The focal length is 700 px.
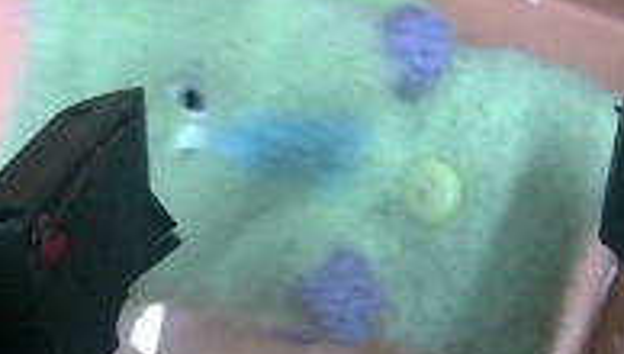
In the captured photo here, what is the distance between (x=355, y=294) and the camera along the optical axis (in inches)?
5.01

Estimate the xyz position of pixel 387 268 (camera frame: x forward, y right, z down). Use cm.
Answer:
(13.1, 1.4, 1.7)

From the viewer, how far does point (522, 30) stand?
6.26 inches

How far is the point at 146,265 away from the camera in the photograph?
99 millimetres

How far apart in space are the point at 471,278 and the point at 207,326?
0.067 metres

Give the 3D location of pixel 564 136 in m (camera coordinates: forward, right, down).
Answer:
(0.134, 0.049, -0.008)

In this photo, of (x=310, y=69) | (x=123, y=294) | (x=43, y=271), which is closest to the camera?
(x=43, y=271)

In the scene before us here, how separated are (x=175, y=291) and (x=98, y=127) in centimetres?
5.3

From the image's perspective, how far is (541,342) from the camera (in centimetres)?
13.9

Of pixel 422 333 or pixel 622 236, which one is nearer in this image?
pixel 622 236

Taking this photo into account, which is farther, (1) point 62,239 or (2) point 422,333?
(2) point 422,333

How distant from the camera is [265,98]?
122mm

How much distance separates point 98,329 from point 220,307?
50 mm

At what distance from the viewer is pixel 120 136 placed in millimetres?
88

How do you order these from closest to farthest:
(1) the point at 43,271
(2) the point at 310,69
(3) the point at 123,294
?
(1) the point at 43,271 < (3) the point at 123,294 < (2) the point at 310,69

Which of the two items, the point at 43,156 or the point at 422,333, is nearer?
the point at 43,156

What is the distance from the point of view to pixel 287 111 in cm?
12.2

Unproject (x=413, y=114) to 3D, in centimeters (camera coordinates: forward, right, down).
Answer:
(12.6, 1.8, -1.2)

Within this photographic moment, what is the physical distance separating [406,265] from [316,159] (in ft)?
0.088

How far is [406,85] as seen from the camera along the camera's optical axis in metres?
0.125

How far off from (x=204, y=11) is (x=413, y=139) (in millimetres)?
44

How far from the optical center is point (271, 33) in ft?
0.403
